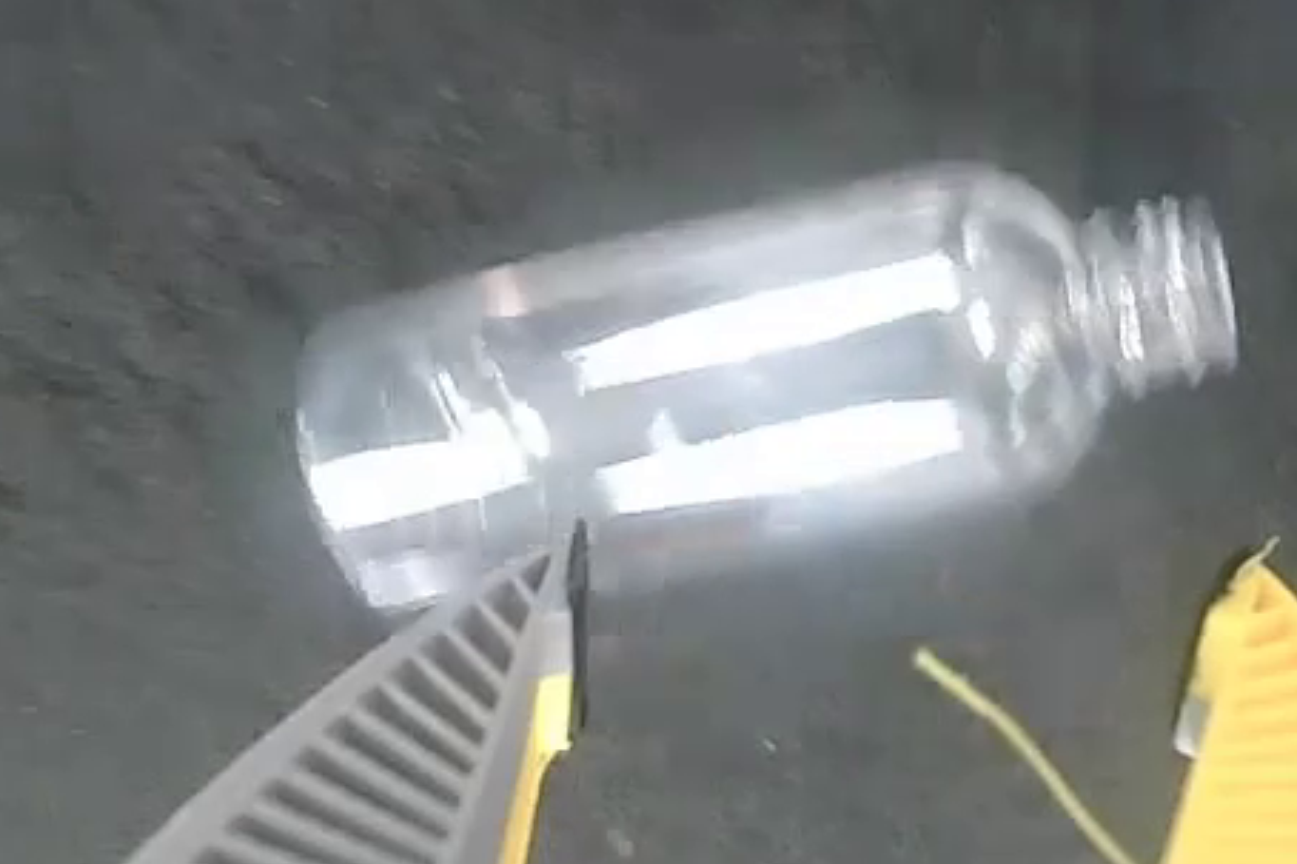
| the bottle breadth | 5 centimeters. |
| the bottle maximum length | 15 centimeters. |
